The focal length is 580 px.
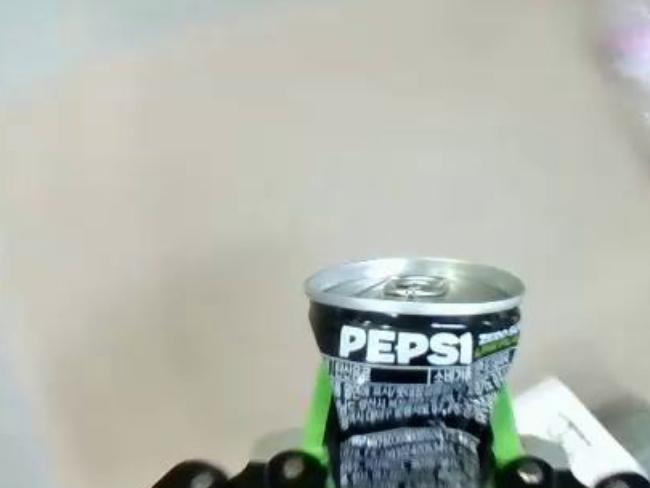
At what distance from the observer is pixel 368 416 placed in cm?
12.5

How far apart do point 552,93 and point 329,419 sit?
35.1 centimetres

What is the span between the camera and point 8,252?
34.8cm

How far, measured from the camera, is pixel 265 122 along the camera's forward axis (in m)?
0.37

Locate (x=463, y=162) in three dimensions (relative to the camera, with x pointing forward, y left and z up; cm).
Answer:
(38.9, -9.4, 5.6)

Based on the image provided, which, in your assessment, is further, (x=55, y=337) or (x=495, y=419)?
(x=55, y=337)

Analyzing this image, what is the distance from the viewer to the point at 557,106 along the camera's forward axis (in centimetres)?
39.9

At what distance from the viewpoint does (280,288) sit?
0.37 m

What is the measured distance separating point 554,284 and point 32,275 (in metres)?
0.36

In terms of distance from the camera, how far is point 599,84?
404 mm

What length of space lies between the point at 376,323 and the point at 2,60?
135.6 cm

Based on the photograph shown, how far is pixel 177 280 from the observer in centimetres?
36.4

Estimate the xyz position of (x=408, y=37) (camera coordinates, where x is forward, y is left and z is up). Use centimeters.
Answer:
(38.3, -5.6, 14.3)

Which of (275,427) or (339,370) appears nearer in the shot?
(339,370)

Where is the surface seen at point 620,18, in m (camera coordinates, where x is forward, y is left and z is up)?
(0.407, -0.236, 0.186)

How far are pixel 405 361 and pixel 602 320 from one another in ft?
1.13

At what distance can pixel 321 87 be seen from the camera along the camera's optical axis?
1.230 feet

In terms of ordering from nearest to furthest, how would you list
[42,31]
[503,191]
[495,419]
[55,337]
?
[495,419], [55,337], [503,191], [42,31]

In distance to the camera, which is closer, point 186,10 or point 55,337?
point 55,337

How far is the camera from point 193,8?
1.22 m

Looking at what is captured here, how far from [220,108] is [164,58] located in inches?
2.03

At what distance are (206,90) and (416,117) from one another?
0.14 m

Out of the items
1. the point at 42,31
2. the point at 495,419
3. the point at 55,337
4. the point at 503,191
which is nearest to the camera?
the point at 495,419
